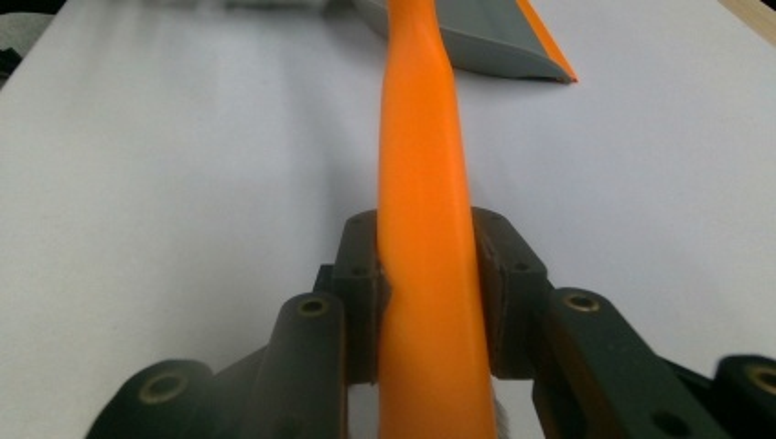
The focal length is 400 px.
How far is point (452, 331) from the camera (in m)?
0.074
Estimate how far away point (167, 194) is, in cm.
17.3
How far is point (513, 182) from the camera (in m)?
0.191
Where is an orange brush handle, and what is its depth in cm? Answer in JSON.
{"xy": [434, 372], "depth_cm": 7.0}
